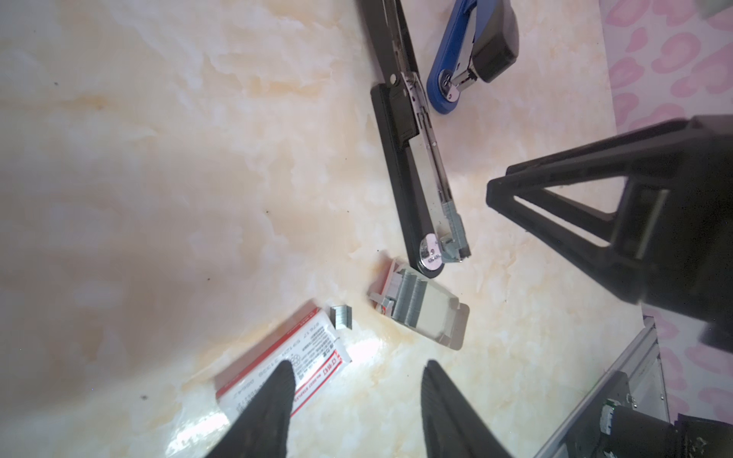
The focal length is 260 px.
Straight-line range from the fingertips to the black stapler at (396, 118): 6.6 inches.
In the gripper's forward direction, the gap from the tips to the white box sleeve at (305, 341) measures 1.9 inches.
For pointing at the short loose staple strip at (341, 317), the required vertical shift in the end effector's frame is down.
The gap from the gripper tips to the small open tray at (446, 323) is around 6.3 inches.
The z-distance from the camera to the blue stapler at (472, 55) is 8.1 inches.
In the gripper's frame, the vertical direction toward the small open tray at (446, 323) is down.
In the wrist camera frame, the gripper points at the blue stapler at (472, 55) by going up.
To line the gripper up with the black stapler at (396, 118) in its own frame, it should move 1.3 inches right and 2.7 inches up.
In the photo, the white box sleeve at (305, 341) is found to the left of the gripper.
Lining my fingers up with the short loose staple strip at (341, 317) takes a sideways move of 0.4 inches left.
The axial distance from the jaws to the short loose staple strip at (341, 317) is 2.8 inches.
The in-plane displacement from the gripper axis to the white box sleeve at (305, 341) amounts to 1.1 inches left and 1.4 inches down.
